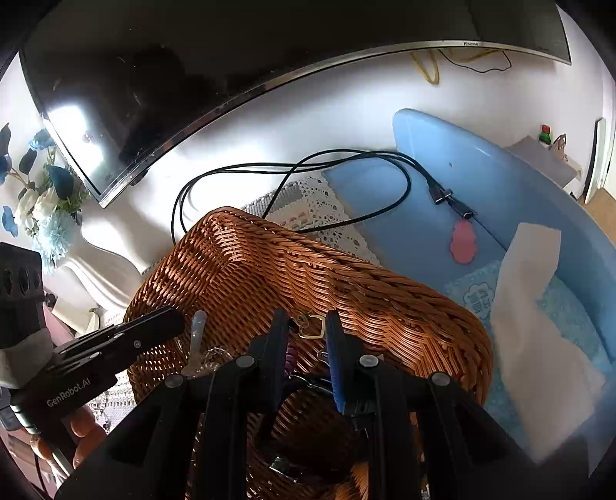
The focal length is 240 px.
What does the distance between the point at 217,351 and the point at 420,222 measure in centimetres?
23.0

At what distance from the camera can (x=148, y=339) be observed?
0.407 feet

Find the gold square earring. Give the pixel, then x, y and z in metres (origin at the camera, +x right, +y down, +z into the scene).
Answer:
(314,327), at (0.006, 0.056, 0.181)

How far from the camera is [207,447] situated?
0.040 m

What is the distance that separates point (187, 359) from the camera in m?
0.191

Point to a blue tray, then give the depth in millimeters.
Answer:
(481, 200), 173 millimeters

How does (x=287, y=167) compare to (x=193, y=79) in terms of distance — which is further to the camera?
(x=287, y=167)

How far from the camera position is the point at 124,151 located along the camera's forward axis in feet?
0.545

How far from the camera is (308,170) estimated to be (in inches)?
13.66

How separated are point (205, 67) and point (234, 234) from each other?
6.93 inches

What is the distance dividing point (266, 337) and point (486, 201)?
212 millimetres

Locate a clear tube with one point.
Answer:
(197, 331)

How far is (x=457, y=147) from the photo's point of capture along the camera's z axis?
6.89 inches

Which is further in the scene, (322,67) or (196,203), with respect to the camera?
(196,203)

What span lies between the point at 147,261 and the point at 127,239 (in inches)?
2.39

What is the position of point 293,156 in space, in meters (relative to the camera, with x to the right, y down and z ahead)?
(-0.020, -0.147, 0.328)

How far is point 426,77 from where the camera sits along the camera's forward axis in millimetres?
261

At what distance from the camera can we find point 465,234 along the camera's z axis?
0.613 ft

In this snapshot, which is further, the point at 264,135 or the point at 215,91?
the point at 264,135

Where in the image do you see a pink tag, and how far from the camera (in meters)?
[464, 242], 0.182 meters

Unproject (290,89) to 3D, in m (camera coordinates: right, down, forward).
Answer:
(-0.022, -0.222, 0.259)
